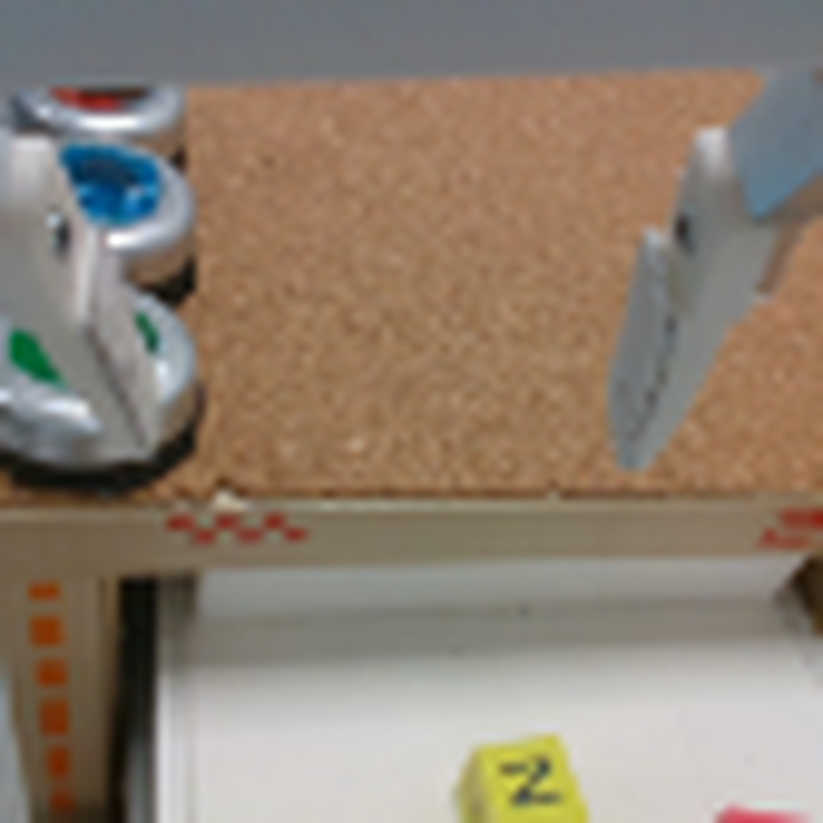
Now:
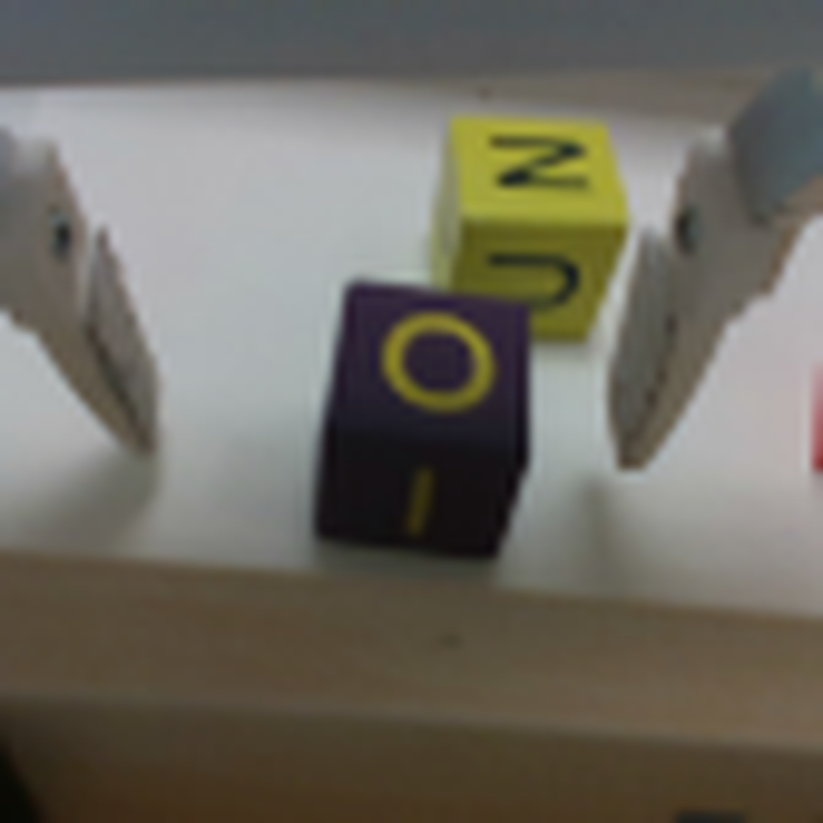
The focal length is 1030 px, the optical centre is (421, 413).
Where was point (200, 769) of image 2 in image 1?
out of view
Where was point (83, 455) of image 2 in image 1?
out of view
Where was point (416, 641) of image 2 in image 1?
out of view
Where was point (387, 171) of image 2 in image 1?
[415, 740]
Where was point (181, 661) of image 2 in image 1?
out of view
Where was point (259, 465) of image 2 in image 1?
out of view
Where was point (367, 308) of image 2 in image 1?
out of view
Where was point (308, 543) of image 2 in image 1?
out of view
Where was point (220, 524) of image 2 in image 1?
out of view
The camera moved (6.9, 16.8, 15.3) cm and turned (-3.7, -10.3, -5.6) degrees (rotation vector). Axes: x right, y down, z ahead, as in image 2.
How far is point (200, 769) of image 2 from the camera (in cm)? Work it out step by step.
In image 1: out of view, so can't triangulate
Depth ~ 11.1 cm
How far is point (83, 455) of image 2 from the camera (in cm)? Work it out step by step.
In image 1: out of view, so can't triangulate
Depth ~ 19.7 cm
